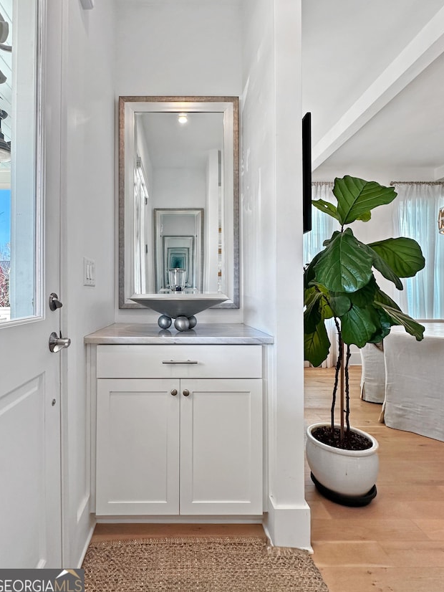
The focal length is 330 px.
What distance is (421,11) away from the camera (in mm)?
2172

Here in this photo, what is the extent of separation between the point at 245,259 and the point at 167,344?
2.76ft

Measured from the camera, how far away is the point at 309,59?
264cm

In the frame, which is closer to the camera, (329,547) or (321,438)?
(329,547)

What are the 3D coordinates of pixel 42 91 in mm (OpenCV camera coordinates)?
(-583, -665, 1064)

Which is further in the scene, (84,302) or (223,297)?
(223,297)

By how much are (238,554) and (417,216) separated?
504cm

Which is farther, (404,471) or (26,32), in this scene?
(404,471)

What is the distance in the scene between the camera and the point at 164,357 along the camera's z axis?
4.94 feet

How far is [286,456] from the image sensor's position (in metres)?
1.42

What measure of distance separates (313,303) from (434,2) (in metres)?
2.15

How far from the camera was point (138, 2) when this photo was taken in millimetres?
2121

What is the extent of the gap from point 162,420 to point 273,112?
57.2 inches

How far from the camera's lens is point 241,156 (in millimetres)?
2162

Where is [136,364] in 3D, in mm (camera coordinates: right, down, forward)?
(-390, 310, 1501)

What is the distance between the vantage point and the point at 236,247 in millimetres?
2165

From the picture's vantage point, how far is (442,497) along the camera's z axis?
1765 millimetres

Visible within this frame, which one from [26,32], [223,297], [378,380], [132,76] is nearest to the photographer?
[26,32]

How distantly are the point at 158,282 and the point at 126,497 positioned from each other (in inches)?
47.7

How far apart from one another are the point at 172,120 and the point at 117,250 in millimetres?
934

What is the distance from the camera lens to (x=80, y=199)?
1.38m

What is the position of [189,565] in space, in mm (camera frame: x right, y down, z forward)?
(-131, 1077, 1327)

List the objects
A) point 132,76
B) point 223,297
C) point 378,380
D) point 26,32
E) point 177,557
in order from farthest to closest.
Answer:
point 378,380, point 132,76, point 223,297, point 177,557, point 26,32
